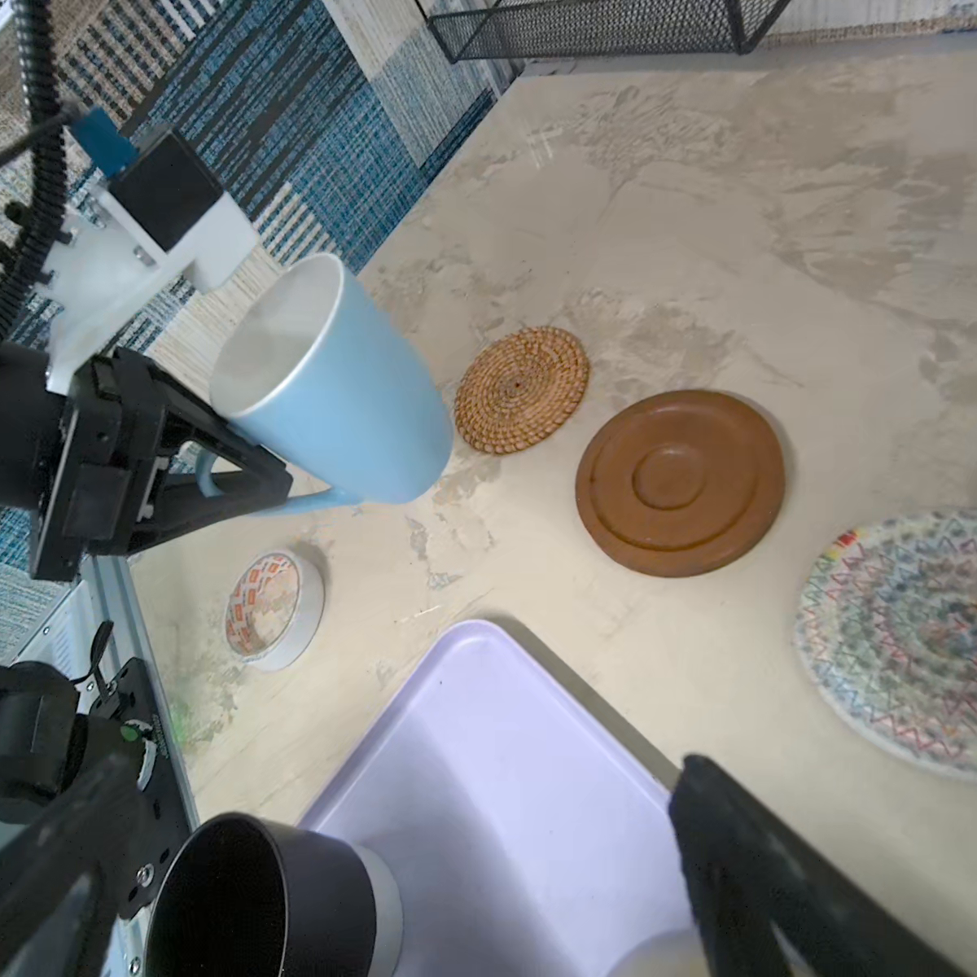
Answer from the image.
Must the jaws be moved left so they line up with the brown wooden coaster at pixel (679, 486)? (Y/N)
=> N
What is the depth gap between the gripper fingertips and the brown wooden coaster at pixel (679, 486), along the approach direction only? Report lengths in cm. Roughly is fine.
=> Approx. 22 cm
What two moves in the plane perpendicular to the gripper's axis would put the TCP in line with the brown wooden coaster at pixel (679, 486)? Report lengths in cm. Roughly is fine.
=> Right by 16 cm, down by 6 cm
